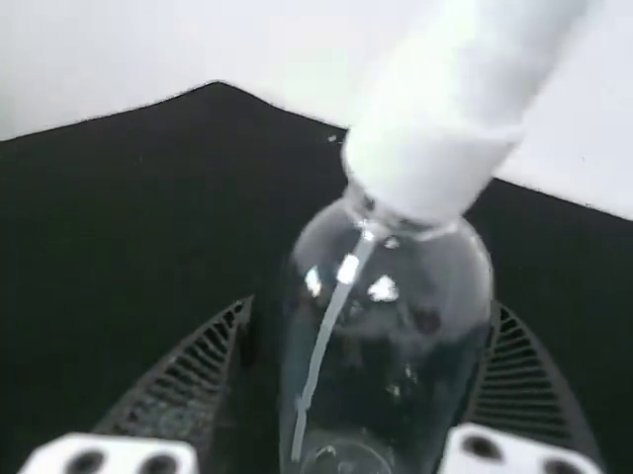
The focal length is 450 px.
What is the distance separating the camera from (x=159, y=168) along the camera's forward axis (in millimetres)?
302

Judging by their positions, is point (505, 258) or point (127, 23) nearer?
point (505, 258)

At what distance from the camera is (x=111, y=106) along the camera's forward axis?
0.67 metres

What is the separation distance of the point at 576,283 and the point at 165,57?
48.9cm

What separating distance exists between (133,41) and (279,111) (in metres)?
0.28

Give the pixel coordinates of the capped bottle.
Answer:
(386, 346)

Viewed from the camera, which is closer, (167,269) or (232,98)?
(167,269)

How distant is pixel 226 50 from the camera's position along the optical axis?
1.515 feet

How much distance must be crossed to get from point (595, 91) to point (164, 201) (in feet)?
0.91

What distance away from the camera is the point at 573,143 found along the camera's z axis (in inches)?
12.02

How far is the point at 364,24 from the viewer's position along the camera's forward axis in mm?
357

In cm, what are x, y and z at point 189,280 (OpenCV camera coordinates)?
(-5.8, 2.4, 21.7)

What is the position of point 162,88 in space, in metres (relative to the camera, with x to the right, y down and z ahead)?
(-0.185, -0.179, 0.564)

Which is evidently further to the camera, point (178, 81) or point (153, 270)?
point (178, 81)

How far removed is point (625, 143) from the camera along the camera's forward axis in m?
0.29

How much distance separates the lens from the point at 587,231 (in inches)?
10.45

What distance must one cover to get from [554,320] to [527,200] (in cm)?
10.9

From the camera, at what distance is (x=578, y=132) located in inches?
11.86
